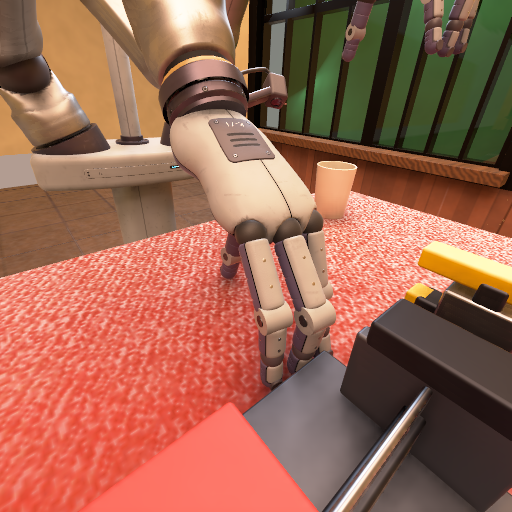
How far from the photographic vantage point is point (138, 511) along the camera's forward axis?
68 mm

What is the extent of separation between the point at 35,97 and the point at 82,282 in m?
0.56

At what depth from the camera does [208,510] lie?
68 mm

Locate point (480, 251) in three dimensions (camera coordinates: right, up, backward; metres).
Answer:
(0.299, 0.006, -0.375)

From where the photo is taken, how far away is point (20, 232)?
81.35 inches

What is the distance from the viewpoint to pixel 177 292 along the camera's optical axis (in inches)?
10.90

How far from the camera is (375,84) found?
2.10 m

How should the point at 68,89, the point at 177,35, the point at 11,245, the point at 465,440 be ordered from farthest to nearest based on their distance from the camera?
the point at 68,89 → the point at 11,245 → the point at 177,35 → the point at 465,440

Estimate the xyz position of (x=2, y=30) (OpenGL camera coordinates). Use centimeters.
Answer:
(-40.1, 35.7, -44.4)

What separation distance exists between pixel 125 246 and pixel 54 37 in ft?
18.21

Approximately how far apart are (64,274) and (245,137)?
246mm

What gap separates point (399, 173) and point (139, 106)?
15.826 ft

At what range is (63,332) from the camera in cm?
22.7

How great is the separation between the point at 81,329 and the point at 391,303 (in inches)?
10.99

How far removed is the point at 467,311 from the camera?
14.1 centimetres

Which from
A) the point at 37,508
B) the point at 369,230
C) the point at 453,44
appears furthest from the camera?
the point at 369,230

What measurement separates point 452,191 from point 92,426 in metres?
2.31

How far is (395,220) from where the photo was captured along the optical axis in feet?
1.50

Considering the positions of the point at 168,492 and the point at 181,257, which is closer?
the point at 168,492

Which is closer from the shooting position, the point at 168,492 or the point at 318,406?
the point at 168,492

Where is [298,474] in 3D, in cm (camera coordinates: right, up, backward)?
(1.9, -9.7, -12.4)

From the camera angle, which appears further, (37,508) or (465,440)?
(37,508)

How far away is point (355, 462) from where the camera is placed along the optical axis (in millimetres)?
129
